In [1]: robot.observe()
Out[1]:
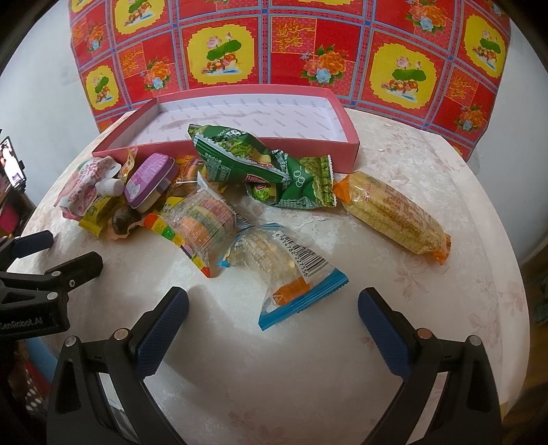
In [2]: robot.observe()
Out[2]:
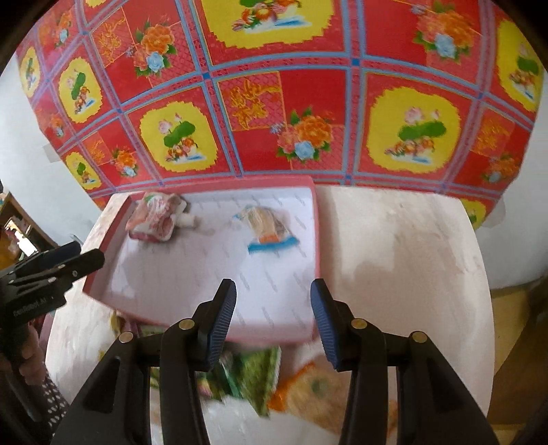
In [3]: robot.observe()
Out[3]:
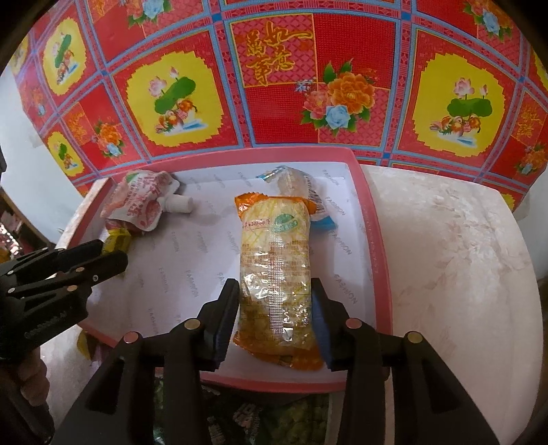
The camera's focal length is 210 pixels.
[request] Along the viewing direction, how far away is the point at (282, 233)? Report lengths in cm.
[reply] 11.5
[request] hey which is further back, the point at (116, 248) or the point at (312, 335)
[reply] point at (116, 248)
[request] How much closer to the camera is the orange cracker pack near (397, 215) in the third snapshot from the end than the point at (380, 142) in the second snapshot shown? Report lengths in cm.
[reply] 8.6
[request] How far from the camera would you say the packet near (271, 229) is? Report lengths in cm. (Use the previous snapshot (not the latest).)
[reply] 20.8
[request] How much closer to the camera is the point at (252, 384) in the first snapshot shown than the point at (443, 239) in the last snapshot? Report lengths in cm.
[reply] 4.9
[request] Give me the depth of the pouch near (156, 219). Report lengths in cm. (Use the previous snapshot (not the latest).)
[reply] 23.0
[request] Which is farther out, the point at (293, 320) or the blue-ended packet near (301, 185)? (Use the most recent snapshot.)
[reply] blue-ended packet near (301, 185)
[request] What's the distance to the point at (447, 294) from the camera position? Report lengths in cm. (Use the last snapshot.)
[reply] 10.7
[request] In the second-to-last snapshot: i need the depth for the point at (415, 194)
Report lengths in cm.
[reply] 23.0
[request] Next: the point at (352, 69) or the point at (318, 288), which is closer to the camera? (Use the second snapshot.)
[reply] point at (318, 288)
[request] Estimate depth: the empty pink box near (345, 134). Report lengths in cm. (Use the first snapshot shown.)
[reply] 18.4
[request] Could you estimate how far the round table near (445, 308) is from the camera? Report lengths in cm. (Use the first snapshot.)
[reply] 10.0
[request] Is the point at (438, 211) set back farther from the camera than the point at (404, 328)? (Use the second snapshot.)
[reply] yes
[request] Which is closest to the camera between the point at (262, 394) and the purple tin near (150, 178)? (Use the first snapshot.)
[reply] point at (262, 394)
